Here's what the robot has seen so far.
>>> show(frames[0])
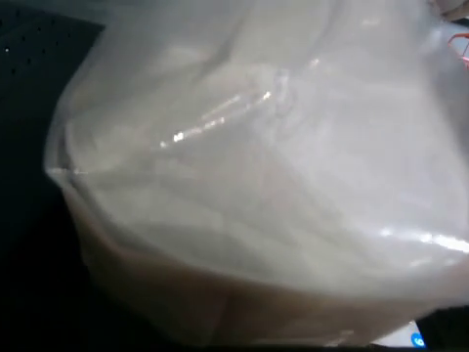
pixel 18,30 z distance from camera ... 12.5 inches.
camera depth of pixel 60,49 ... 14.8 inches.
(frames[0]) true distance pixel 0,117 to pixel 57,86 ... 2.9 inches.
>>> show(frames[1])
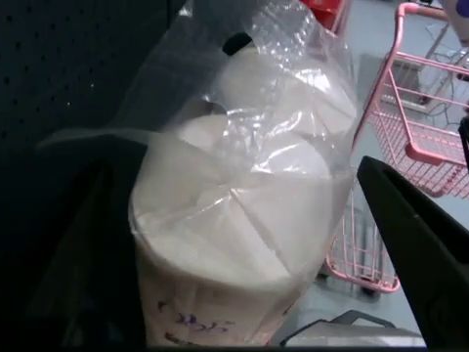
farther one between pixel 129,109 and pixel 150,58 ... Pixel 150,58.
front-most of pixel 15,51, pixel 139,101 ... Pixel 15,51.
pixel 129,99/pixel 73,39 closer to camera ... Pixel 73,39.
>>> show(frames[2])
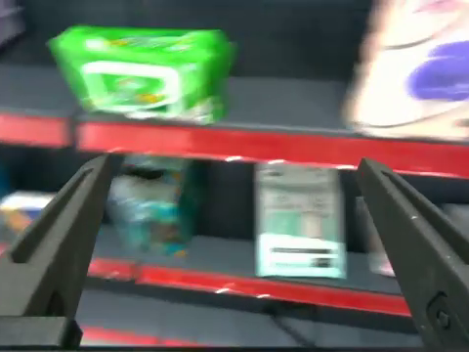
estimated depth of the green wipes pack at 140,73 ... 14.6 inches.
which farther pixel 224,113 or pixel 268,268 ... Pixel 268,268.
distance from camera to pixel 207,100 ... 15.6 inches.
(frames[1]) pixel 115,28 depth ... 17.8 inches.
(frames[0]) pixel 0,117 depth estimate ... 11.7 inches.
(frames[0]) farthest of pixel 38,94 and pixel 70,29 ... Pixel 70,29.
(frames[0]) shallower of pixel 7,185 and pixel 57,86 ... Pixel 7,185.
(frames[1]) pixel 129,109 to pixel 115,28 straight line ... 4.5 inches.
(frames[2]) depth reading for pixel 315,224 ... 28.4 inches.
